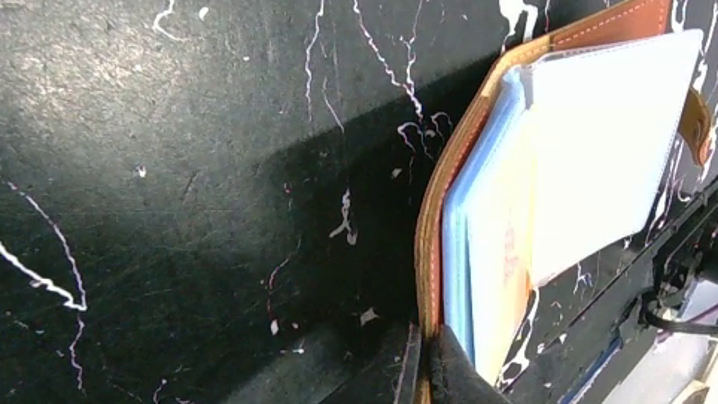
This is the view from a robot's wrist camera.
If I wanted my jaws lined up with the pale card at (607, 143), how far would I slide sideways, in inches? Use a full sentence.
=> Centering the tool tip on the pale card at (607, 143) calls for a sideways translation of 2.3 inches to the right.
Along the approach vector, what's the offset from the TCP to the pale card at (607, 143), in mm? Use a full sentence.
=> Along the gripper's pointing direction, the pale card at (607, 143) lies ahead of the fingertips by 69 millimeters.
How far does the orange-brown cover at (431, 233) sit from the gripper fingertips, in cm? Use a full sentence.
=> The orange-brown cover at (431, 233) lies roughly 3.7 centimeters from the fingertips.
